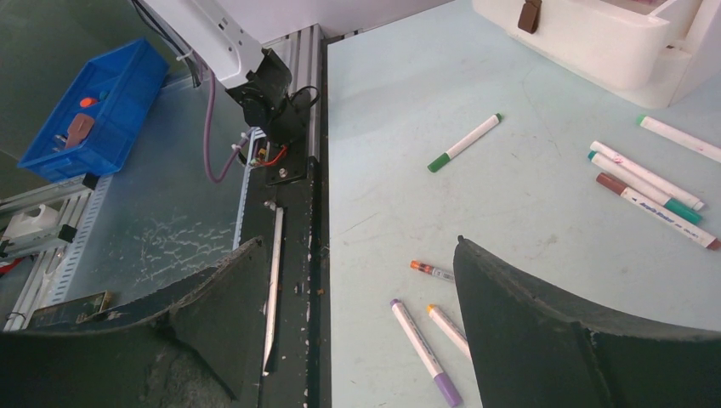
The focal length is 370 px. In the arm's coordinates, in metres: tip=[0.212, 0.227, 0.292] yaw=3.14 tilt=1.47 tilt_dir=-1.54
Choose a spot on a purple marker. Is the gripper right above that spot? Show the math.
Purple marker: at (441, 378)
Spot straight below the gripper: (448, 361)
Gap right in the picture ≈ -0.008 m
Gap up in the picture ≈ -0.017 m
Picture right, in the arm's axes = (cos(yaw), sin(yaw)) = (cos(3.14), sin(3.14)) = (-1.000, 0.002)
Picture up, in the arm's axes = (-sin(yaw), cos(yaw)) = (-0.002, -1.000)
Move = gap right × picture right + gap up × picture up = -0.008 × (-1.000, 0.002) + (-0.017) × (-0.002, -1.000) = (0.008, 0.017) m
Goal = tip + move = (0.212, 0.227) + (0.008, 0.017) = (0.220, 0.244) m
Distance to move = √(0.008² + 0.017²) = 0.019 m
Lined up (within 0.02 m)? 0.019 < 0.02, so yes
